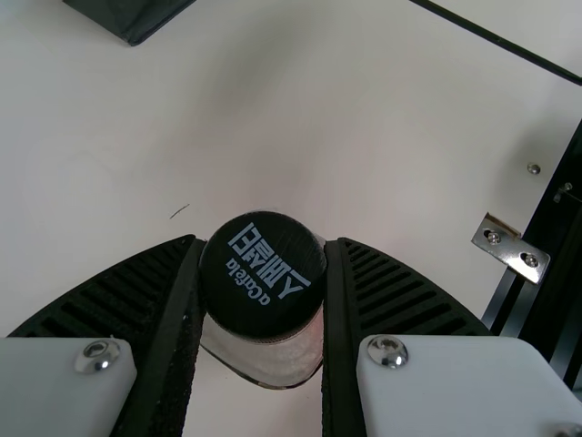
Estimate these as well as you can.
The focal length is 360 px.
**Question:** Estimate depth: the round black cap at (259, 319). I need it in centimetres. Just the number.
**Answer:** 10.5

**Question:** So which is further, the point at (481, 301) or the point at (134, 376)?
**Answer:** point at (481, 301)

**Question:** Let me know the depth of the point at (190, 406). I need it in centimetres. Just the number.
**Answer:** 27.5

